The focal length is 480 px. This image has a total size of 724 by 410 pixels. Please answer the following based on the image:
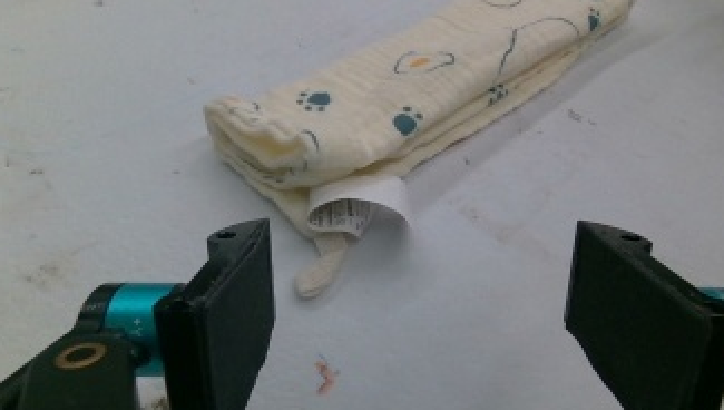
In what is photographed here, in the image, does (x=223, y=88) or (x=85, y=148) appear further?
(x=223, y=88)

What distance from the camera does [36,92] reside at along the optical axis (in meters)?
0.24

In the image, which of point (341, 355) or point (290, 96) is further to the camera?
point (290, 96)

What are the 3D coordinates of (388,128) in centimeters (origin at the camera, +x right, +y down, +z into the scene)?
(1.1, -3.0, 19.4)

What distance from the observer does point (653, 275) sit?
0.08 m

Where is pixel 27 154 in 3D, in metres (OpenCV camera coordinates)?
(-0.143, -0.021, 0.209)

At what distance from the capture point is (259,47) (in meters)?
0.28

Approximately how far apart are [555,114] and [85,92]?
0.780ft

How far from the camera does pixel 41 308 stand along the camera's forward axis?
0.528 feet

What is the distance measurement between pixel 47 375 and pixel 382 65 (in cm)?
19.9

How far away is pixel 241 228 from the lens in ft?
0.32

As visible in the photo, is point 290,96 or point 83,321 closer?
point 83,321

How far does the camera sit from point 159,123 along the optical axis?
0.23 m

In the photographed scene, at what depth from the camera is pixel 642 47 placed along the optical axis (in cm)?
31.2

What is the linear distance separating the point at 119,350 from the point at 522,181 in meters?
0.19

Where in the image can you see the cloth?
(426, 85)

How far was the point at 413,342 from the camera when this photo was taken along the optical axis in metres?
0.16

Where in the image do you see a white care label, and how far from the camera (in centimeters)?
[359,206], 18.5 centimeters

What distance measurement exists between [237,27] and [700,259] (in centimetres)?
26.6
